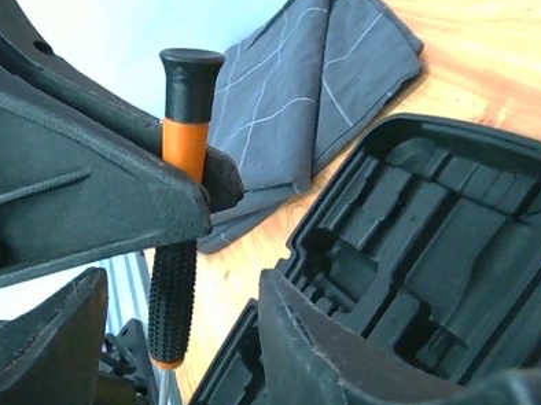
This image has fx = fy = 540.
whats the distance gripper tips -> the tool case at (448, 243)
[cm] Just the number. 17.4
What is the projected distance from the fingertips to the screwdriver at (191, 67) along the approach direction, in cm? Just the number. 2.4
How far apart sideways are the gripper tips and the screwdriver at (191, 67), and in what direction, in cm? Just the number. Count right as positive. +0.3
